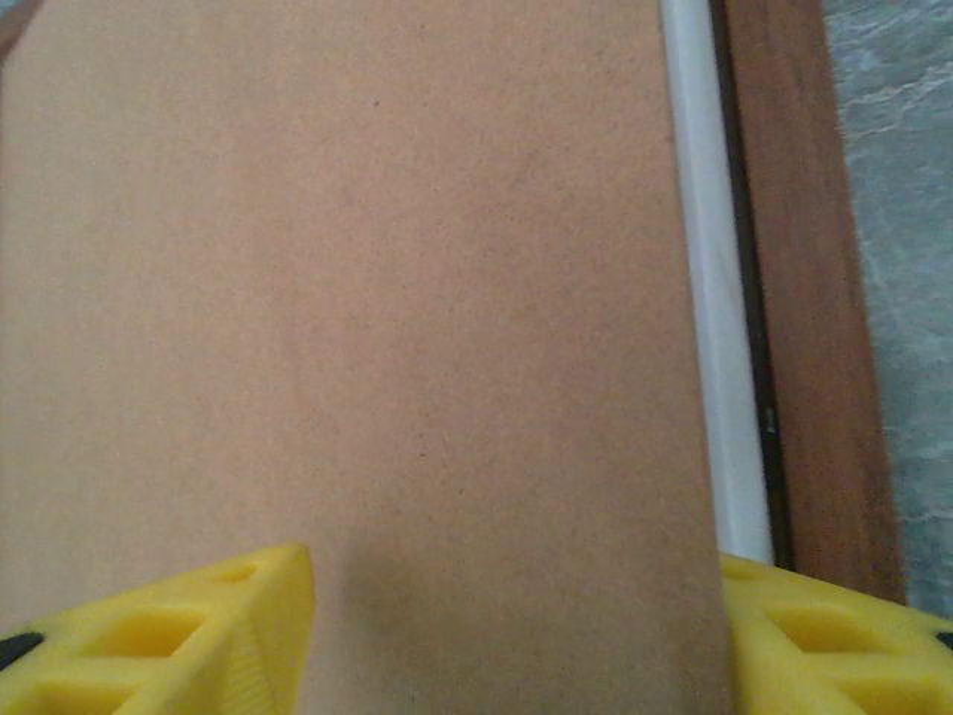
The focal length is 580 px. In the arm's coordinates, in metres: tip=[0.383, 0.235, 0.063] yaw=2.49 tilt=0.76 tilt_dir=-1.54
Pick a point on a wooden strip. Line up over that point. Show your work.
Wooden strip: pixel (845, 542)
Spot straight below the gripper: (484, 571)
Offset right in the picture ≈ 0.050 m
Offset up in the picture ≈ 0.004 m
Picture right, in the arm's axes = (cos(yaw), sin(yaw)) = (cos(2.49), sin(2.49)) = (-0.795, 0.606)
Picture up, in the arm's axes = (-sin(yaw), cos(yaw)) = (-0.606, -0.795)
Move = offset right * picture right + offset up * picture up = 0.050 * (-0.795, 0.606) + 0.004 * (-0.606, -0.795) = (-0.042, 0.027) m
New position = tip + move = (0.383, 0.235) + (-0.042, 0.027) = (0.341, 0.262) m
Distance to move = sqrt((-0.042)^2 + 0.027^2) = 0.050 m
Lined up to begin with (within 0.02 m)? 0.050 >= 0.02, so no
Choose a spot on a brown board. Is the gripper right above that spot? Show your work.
Brown board: pixel (346, 297)
Spot straight below the gripper: (484, 571)
Offset right in the picture ≈ -0.028 m
Offset up in the picture ≈ 0.047 m
Picture right, in the arm's axes = (cos(yaw), sin(yaw)) = (cos(2.49), sin(2.49)) = (-0.795, 0.606)
Picture up, in the arm's axes = (-sin(yaw), cos(yaw)) = (-0.606, -0.795)
Move = offset right * picture right + offset up * picture up = -0.028 * (-0.795, 0.606) + 0.047 * (-0.606, -0.795) = (-0.006, -0.054) m
New position = tip + move = (0.383, 0.235) + (-0.006, -0.054) = (0.377, 0.181) m
Distance to move = sqrt((-0.006)^2 + (-0.054)^2) = 0.054 m
Lined up (within 0.02 m)? 0.054 >= 0.02, so no
